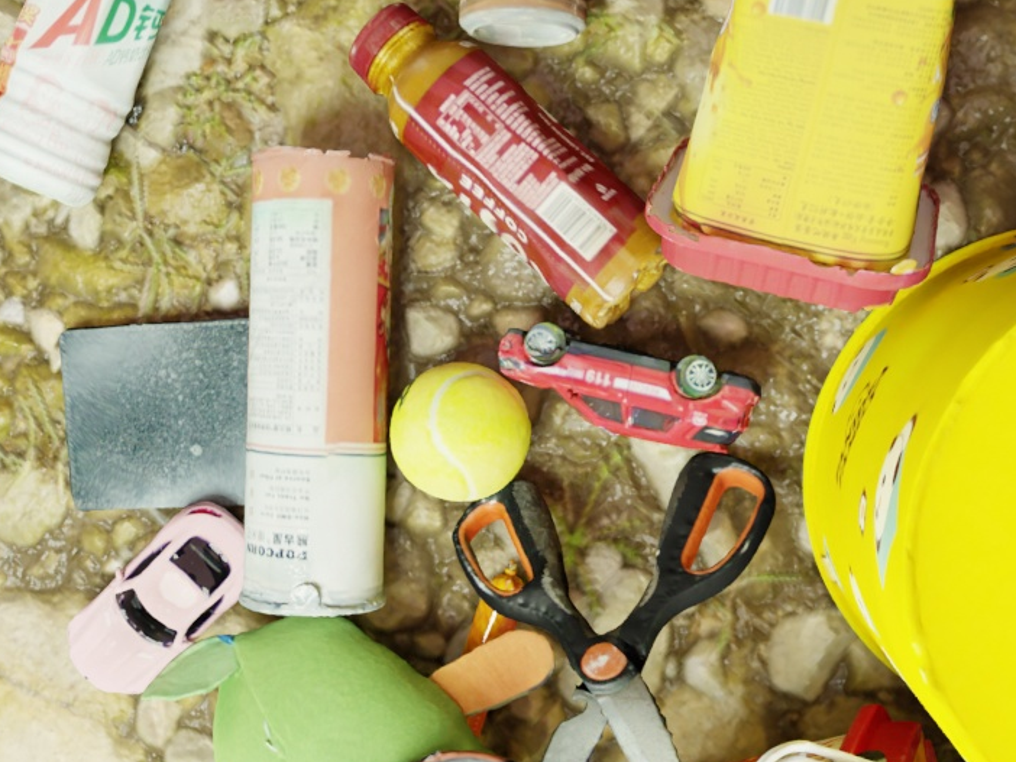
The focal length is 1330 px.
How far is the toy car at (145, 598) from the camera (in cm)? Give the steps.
Edges: (84, 677), (240, 523)
Actual size parallel to the image plane ≈ 11.2 cm
Apparent size = √((240 - 84)² + (677 - 523)²) = 219 px
Depth = focal length × actual size / apparent size = 1330 × 11.2 / 219 = 68.0 cm
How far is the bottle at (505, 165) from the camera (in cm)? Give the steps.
Edges: (367, 21), (643, 290)
Actual size parallel to the image plane ≈ 17.7 cm
Apparent size = √((643 - 367)² + (290 - 21)²) = 385 px
Depth = focal length × actual size / apparent size = 1330 × 17.7 / 385 = 61.1 cm
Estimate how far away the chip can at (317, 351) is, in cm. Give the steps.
Edges: (323, 149), (311, 615)
Actual size parallel to the image plane ≈ 22.2 cm
Apparent size = √((323 - 311)² + (615 - 149)²) = 466 px
Depth = focal length × actual size / apparent size = 1330 × 22.2 / 466 = 63.4 cm
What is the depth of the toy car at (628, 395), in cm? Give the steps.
Edges: (497, 357), (752, 412)
Actual size parallel to the image plane ≈ 11.9 cm
Apparent size = √((752 - 497)² + (412 - 357)²) = 261 px
Depth = focal length × actual size / apparent size = 1330 × 11.9 / 261 = 60.6 cm
